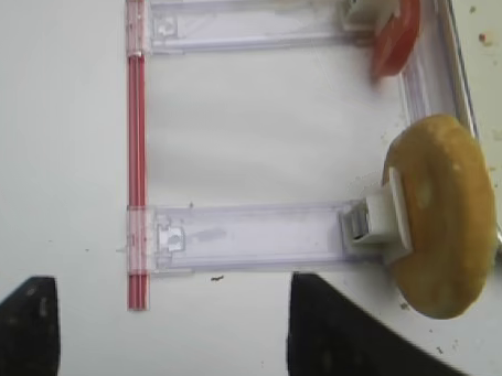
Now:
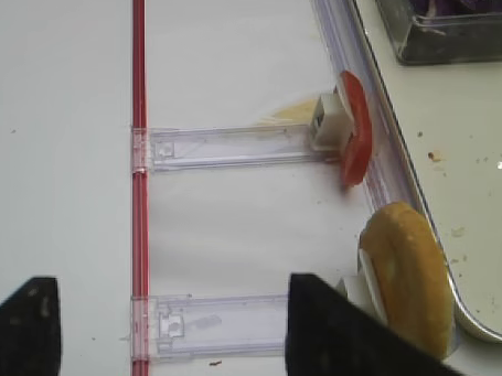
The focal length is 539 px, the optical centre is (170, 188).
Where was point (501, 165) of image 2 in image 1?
out of view
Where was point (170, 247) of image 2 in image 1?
[170, 148]
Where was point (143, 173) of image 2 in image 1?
[140, 57]
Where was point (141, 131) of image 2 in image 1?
[138, 2]
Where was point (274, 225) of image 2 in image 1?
[290, 123]
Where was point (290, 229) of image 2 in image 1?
[308, 129]
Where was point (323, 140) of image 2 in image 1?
[357, 18]
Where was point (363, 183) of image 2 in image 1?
[399, 73]
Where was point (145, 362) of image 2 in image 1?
[142, 276]
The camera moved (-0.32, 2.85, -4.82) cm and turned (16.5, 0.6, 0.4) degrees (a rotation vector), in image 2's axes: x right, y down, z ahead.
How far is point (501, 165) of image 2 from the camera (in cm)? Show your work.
Same point in image 1: out of view, so can't triangulate
Depth by eye ≈ 38.3 cm
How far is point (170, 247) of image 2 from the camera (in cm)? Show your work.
Same point in image 1: (170, 148)
Lens distortion: small
Corrected for the turn = (170, 148) rotated by (-16.5, -0.6, -0.4) degrees = (165, 305)
Shift in y = 305 − 247 = 58 px
Pixels from centre = 305 − 188 = 117 px
Depth = (focal length × move down − pixels from centre × move ahead) ÷ shift = (539 × 2.85 − 117 × (-4.82)) ÷ 58 = (1536.15 − (-563.94)) ÷ 58 = 2100.09 ÷ 58 = 36.2 cm
